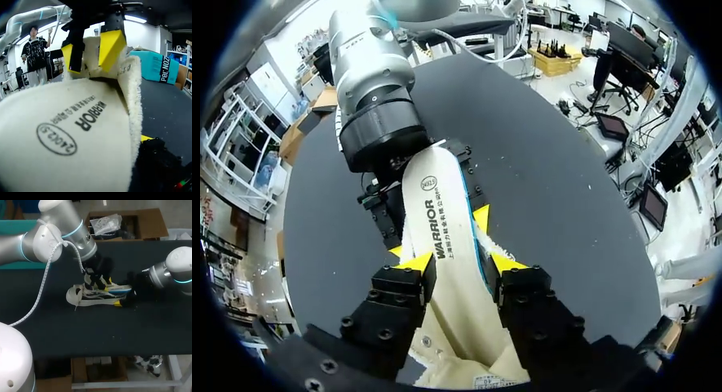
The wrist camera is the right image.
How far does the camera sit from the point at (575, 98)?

approximately 132.7 centimeters

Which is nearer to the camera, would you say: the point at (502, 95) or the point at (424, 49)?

the point at (502, 95)

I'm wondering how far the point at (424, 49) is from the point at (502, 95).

approximately 98.0 centimeters

